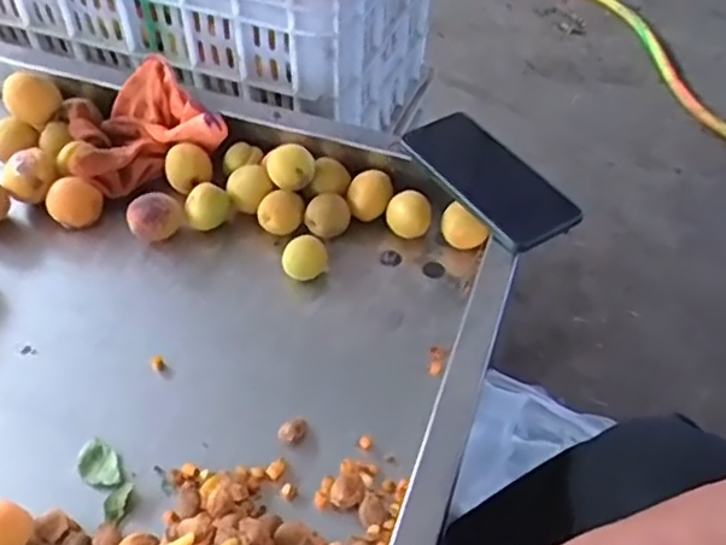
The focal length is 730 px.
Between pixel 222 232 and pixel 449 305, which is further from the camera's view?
pixel 222 232

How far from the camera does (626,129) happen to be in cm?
115.2

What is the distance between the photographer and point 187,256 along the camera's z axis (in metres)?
0.658

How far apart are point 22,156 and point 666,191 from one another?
2.919 feet

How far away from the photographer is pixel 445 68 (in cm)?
134.0

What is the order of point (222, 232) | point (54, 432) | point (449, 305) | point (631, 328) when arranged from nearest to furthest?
1. point (54, 432)
2. point (449, 305)
3. point (222, 232)
4. point (631, 328)

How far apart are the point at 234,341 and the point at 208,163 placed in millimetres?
179

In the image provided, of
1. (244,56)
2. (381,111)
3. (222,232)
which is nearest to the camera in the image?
(222,232)

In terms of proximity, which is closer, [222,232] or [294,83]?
[222,232]

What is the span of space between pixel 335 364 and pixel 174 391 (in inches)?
4.95

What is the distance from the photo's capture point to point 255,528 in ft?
1.506

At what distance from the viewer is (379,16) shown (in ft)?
2.612

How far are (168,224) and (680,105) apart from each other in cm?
87.4

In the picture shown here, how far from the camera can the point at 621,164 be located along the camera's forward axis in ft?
3.675

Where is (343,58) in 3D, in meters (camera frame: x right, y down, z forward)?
(-0.020, -0.217, 0.738)

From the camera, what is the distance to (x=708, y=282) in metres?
1.030

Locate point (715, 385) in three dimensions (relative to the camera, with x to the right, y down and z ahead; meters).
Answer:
(0.462, 0.148, 0.944)

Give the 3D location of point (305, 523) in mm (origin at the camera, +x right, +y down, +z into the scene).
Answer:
(-39, 171, 492)

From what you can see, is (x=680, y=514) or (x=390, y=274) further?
(x=390, y=274)

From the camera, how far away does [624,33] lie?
1230 mm

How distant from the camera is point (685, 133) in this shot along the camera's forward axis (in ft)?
3.737

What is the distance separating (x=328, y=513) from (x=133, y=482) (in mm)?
137

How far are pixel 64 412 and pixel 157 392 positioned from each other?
6.7cm
